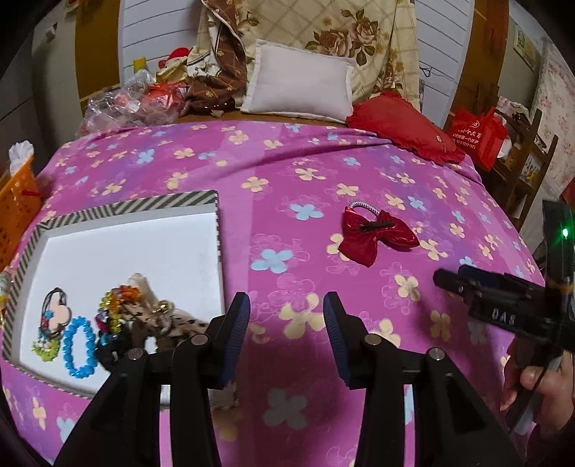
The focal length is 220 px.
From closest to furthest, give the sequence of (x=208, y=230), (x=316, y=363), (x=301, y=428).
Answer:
(x=301, y=428) → (x=316, y=363) → (x=208, y=230)

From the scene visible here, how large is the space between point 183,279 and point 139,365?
15.7cm

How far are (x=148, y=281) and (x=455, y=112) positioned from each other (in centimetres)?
149.9

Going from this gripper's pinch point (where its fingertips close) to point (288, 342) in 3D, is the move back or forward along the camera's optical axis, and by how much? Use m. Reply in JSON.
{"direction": "forward", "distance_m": 0.049}

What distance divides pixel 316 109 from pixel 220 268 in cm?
68.7

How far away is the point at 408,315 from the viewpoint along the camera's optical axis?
20.5cm

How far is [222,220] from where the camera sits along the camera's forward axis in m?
0.269

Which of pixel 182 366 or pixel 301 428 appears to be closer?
pixel 182 366

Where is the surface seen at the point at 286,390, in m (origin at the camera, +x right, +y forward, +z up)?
(-0.001, 0.151, -0.121)

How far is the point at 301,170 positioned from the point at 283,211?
11.7 centimetres

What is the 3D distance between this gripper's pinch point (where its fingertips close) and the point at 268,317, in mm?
75

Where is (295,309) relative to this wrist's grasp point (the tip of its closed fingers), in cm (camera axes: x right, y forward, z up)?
(0.7, 7.2, -2.9)

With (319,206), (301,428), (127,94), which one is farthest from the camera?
(127,94)

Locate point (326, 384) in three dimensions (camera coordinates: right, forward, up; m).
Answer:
(0.032, 0.156, -0.121)

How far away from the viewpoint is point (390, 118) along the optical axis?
0.571m

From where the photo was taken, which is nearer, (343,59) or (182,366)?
(182,366)

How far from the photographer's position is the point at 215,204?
0.854 feet

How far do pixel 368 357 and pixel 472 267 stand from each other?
8.64 inches

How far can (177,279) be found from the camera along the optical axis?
8.02 inches

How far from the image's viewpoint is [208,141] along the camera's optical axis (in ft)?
1.358

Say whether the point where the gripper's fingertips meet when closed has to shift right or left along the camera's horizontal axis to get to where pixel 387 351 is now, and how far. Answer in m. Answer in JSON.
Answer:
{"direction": "right", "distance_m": 0.037}

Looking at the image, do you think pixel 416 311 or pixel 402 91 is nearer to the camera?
pixel 416 311

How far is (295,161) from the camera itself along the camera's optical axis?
38.7 cm

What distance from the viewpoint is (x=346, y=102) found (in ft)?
2.236

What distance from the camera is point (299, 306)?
20.5cm

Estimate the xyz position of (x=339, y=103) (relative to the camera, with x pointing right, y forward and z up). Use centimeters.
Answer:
(18.5, 66.8, 49.4)

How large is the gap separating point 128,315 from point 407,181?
50.2cm
